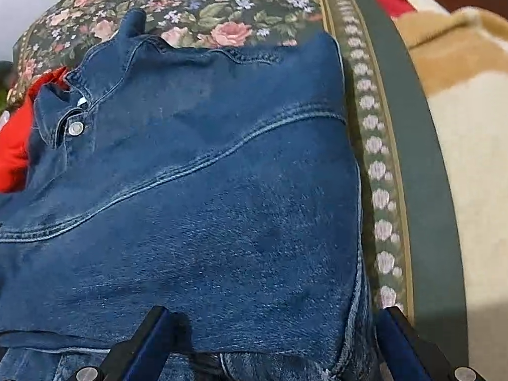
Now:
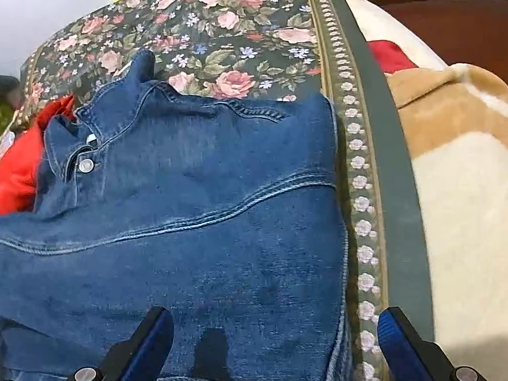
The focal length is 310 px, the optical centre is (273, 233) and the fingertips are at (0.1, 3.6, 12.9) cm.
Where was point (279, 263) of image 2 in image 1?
[280, 202]
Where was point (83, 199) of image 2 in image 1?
[73, 162]
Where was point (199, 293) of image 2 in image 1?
[189, 248]
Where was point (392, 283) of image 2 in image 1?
[413, 229]
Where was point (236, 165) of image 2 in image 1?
[232, 107]
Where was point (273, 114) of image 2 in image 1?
[271, 58]
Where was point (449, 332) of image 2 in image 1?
[479, 286]
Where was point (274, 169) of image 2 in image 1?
[274, 104]
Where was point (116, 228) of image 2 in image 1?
[109, 189]
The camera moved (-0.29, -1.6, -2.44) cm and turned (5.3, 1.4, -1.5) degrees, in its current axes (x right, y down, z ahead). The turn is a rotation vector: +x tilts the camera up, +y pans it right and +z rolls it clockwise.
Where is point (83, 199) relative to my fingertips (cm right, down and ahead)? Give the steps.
Same point in image 1: (73, 162)
Lens distortion: too large to triangulate
Depth ≈ 27.9 cm
Right of the camera ≈ -19.8 cm
Down from the camera ≈ -3.6 cm
Offset = (right, down, depth) - fingertips = (-19.8, -3.6, 27.9) - (0.1, 3.6, 12.9) = (-19.9, -7.2, 15.0) cm
If I closed now, would that point be between the fingertips? no
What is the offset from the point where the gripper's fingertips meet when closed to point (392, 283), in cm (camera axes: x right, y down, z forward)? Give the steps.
Same point in image 1: (413, 229)
Lens distortion: too large to triangulate
Depth ≈ 17.3 cm
Right of the camera ≈ 7.1 cm
Down from the camera ≈ 3.0 cm
Offset = (right, down, depth) - fingertips = (7.1, 3.0, 17.3) - (0.1, 3.6, 12.9) = (7.0, -0.6, 4.4) cm
If I closed now, would that point be between the fingertips? no
